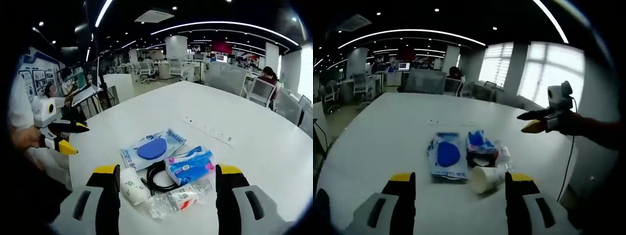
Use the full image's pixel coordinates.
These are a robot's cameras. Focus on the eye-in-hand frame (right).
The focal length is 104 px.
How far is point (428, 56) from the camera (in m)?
5.09
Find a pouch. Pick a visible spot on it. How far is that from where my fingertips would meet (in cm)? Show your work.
Where the fingertips would meet: at (462, 164), depth ≈ 12.4 cm
Pouch: at (446, 156), depth ≈ 31.9 cm
Forward = object depth - fingertip depth = 31.9 - 12.4 = 19.5 cm
Right of the fingertips ≈ -5.7 cm
Down from the fingertips ≈ 5.0 cm
Straight-line distance = √(forward² + right² + down²) = √(19.5² + (-5.7)² + 5.0²) = 20.9 cm
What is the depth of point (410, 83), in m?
1.01
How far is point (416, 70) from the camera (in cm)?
100.0
